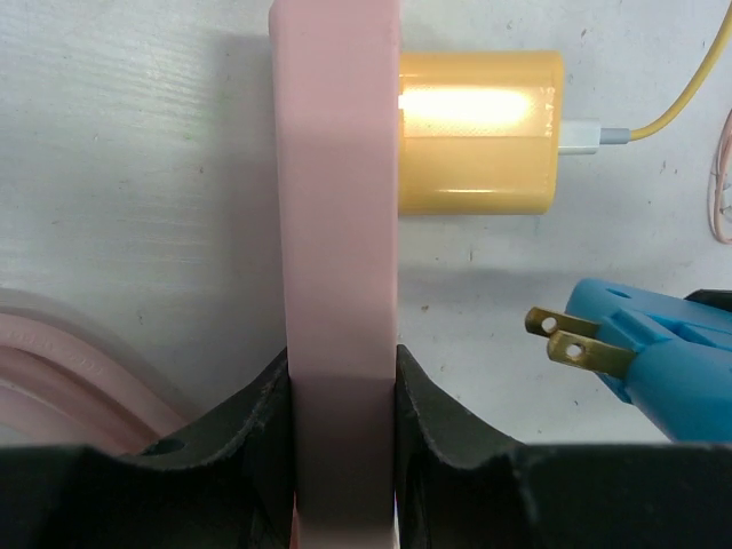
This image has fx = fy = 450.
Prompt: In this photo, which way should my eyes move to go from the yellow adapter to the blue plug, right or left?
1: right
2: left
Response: 1

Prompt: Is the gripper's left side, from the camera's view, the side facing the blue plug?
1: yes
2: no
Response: 2

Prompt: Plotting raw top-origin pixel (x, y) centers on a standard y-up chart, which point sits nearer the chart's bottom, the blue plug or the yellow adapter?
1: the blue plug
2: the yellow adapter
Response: 2

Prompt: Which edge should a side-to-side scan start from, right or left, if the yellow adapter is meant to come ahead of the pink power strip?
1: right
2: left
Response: 1

